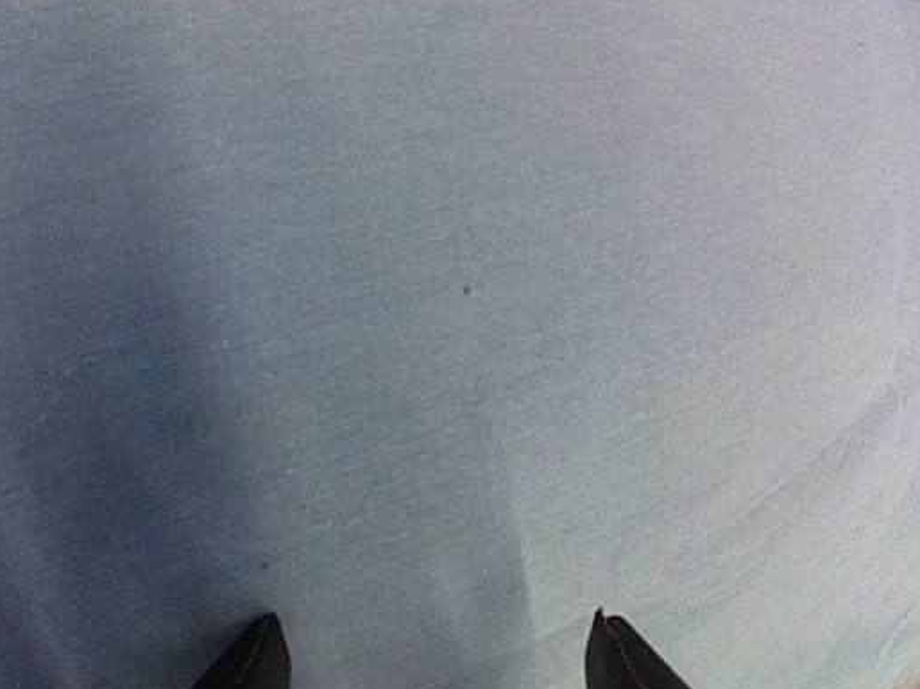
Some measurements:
fingertip offset to the cloth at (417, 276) (inches; use signs: + is left and up and forward): [+0, +2, +1]
